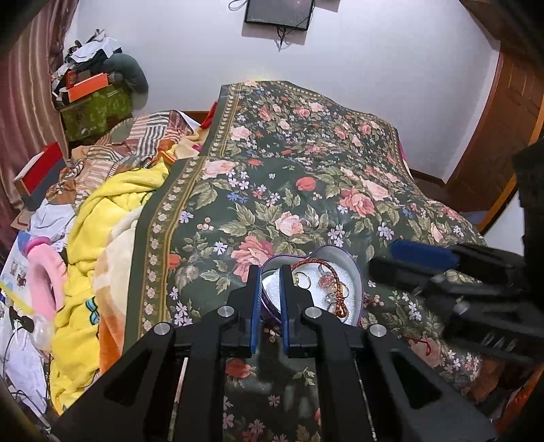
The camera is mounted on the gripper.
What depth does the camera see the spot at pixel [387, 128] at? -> 29.0 inches
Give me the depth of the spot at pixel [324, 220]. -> 10.0 inches
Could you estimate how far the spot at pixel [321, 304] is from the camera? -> 6.6 inches
